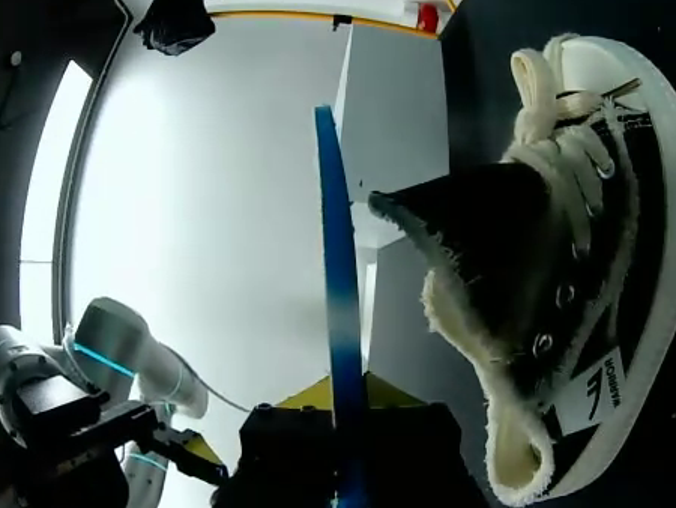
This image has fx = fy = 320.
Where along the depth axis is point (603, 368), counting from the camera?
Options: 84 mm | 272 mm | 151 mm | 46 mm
84 mm
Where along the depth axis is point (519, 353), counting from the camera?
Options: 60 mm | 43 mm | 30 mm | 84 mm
84 mm
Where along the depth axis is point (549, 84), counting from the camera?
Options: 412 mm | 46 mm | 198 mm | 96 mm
96 mm
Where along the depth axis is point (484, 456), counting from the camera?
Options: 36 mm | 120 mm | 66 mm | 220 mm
220 mm
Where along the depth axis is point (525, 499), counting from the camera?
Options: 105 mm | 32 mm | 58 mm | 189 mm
105 mm
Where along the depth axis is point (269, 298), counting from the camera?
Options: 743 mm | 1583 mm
1583 mm
